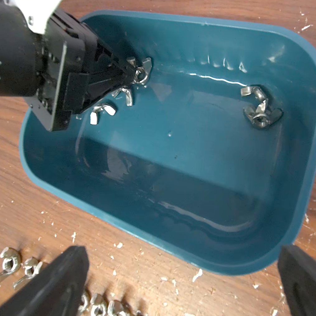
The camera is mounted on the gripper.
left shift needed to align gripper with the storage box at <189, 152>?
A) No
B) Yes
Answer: A
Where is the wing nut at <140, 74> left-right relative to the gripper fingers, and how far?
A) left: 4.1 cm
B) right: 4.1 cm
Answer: A
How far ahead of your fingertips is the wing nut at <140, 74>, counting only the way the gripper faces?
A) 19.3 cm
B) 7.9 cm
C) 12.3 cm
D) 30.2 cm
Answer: A
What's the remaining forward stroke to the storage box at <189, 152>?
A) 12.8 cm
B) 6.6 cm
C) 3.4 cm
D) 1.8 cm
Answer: A
